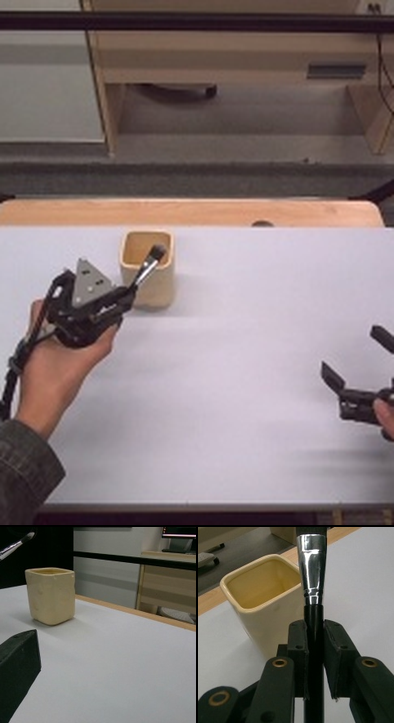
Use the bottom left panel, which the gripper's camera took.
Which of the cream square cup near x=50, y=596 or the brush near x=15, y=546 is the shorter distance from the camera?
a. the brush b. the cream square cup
a

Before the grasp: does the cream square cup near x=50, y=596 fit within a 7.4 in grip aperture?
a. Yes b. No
a

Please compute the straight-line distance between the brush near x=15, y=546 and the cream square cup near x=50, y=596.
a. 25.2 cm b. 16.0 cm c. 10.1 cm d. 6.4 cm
c

